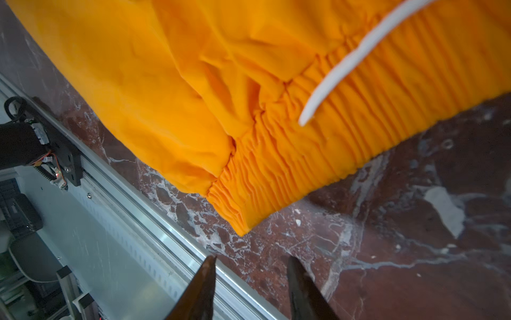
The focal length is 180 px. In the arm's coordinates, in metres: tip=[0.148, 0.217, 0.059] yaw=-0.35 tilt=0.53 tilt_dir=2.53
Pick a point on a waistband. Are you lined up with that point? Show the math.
Waistband: pixel (304, 155)
Going straight down, the gripper lands at: (280, 210)
Error right in the picture ≈ 0.022 m
Error up in the picture ≈ 0.055 m
Picture right, in the arm's axes = (cos(yaw), sin(yaw)) = (cos(-0.35), sin(-0.35)) = (0.939, -0.343)
Picture up, in the arm's axes = (-sin(yaw), cos(yaw)) = (0.343, 0.939)
Move = error right × picture right + error up × picture up = 0.022 × (0.939, -0.343) + 0.055 × (0.343, 0.939) = (0.040, 0.044) m
Goal = tip + move = (0.148, 0.217) + (0.040, 0.044) = (0.188, 0.261) m
Distance to move = √(0.040² + 0.044²) = 0.059 m
Lined up (within 0.02 m)? 0.059 ≥ 0.02, so no
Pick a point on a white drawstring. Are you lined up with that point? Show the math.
White drawstring: pixel (345, 63)
Going straight down, the gripper lands at: (280, 210)
Error right in the picture ≈ 0.033 m
Error up in the picture ≈ 0.089 m
Picture right, in the arm's axes = (cos(yaw), sin(yaw)) = (cos(-0.35), sin(-0.35)) = (0.939, -0.343)
Picture up, in the arm's axes = (-sin(yaw), cos(yaw)) = (0.343, 0.939)
Move = error right × picture right + error up × picture up = 0.033 × (0.939, -0.343) + 0.089 × (0.343, 0.939) = (0.062, 0.072) m
Goal = tip + move = (0.148, 0.217) + (0.062, 0.072) = (0.210, 0.289) m
Distance to move = √(0.062² + 0.072²) = 0.095 m
Lined up (within 0.02 m)? 0.095 ≥ 0.02, so no
